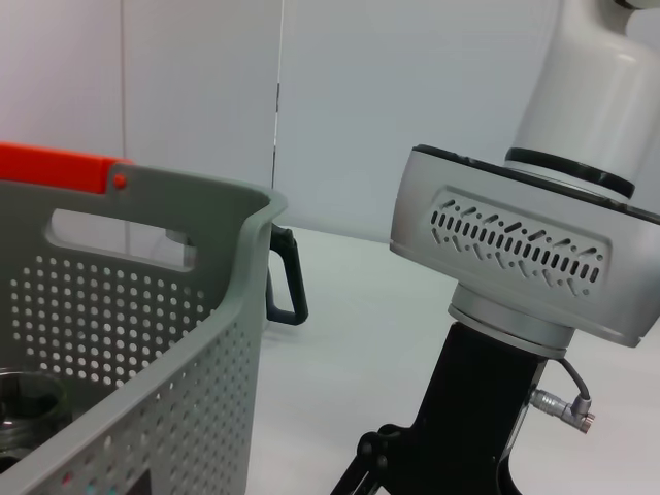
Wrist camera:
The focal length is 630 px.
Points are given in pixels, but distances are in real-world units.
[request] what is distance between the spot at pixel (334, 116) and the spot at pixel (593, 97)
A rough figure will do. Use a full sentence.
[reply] The Euclidean distance from the spot at pixel (334, 116) to the spot at pixel (593, 97) measures 66 cm.
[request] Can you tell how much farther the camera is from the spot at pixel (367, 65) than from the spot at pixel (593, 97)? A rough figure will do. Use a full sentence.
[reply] Seen from the camera, the spot at pixel (367, 65) lies further off than the spot at pixel (593, 97) by about 61 cm.
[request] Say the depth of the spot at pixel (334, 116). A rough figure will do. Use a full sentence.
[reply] As far as I can tell, the spot at pixel (334, 116) is 89 cm from the camera.
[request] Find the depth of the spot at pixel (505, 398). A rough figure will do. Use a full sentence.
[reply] The estimated depth of the spot at pixel (505, 398) from the camera is 27 cm.
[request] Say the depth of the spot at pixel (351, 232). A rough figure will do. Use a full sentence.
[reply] The spot at pixel (351, 232) is at a depth of 94 cm.
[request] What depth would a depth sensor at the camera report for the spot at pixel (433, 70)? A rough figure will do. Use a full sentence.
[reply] The spot at pixel (433, 70) has a depth from the camera of 84 cm.
